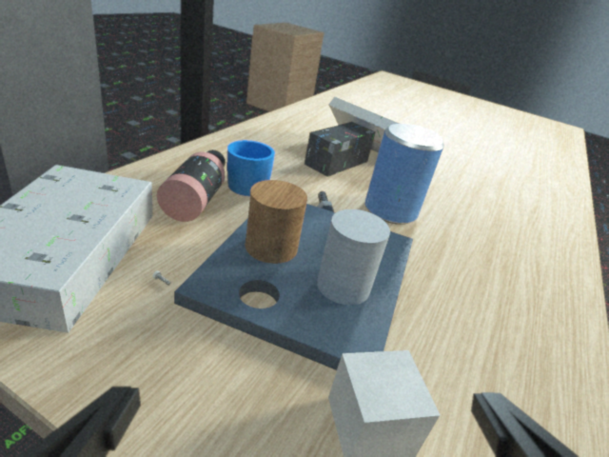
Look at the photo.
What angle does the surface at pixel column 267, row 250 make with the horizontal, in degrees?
90
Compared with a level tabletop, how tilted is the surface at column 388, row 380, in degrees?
0
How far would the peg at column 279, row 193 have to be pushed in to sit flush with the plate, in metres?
0.06
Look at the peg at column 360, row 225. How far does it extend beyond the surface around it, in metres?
0.07
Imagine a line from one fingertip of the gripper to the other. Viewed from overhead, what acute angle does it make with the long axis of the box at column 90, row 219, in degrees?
87
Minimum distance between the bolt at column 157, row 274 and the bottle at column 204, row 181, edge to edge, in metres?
0.09
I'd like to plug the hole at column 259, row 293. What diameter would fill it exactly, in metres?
0.04
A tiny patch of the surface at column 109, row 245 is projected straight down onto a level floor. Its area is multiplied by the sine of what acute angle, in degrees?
0
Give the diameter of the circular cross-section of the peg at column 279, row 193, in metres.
0.05
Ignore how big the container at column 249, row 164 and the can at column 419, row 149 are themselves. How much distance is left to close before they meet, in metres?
0.13
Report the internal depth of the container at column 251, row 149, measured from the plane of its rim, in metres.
0.05
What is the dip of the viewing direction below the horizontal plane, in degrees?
33
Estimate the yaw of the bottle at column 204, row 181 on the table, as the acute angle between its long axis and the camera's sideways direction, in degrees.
81
